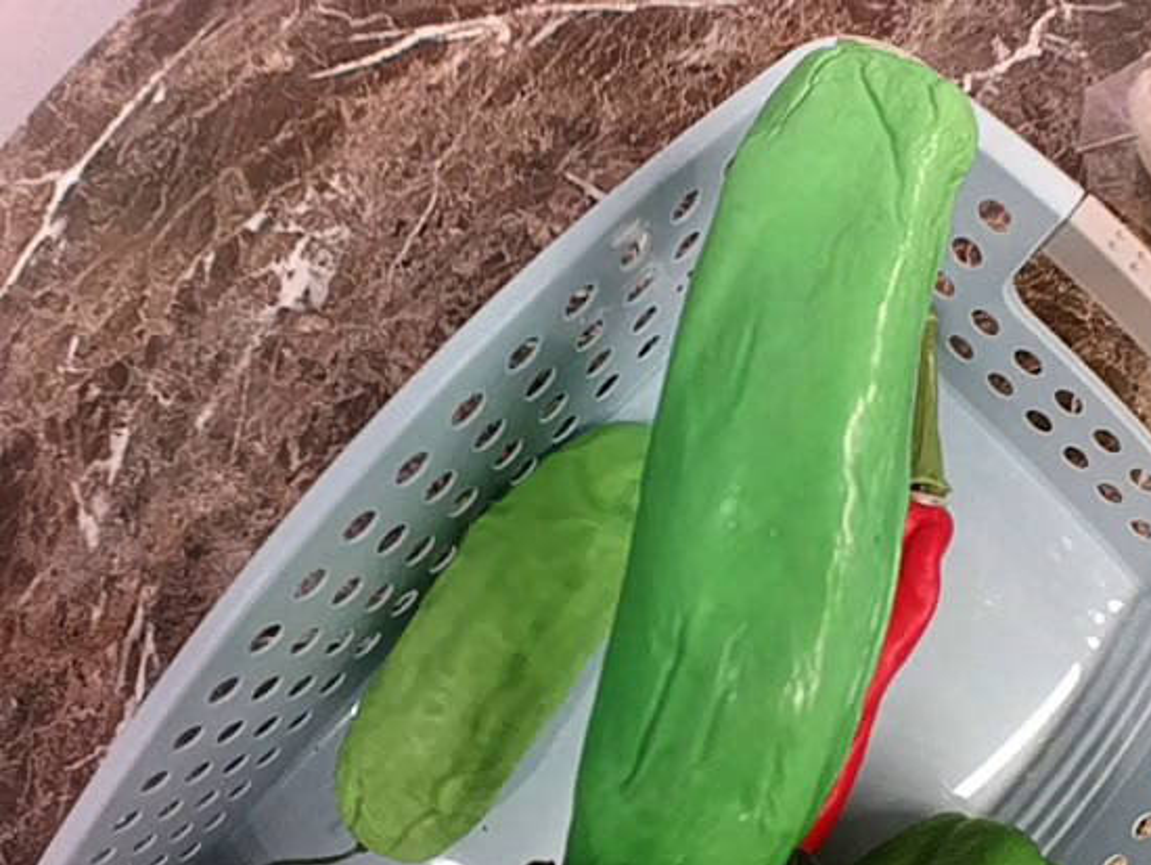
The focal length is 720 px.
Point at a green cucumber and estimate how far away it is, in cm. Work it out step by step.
Pixel: (750, 623)
Endpoints: (642, 505), (897, 562)
Size in the image = sqrt((897 - 642)**2 + (562 - 505)**2) = 261 px
True size ~ 3.1 cm
Distance = focal length * true size / size in the image = 720 * 3.1 / 261 = 8.6 cm
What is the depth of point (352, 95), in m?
0.224
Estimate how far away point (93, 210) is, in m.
0.221
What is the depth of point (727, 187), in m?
0.087
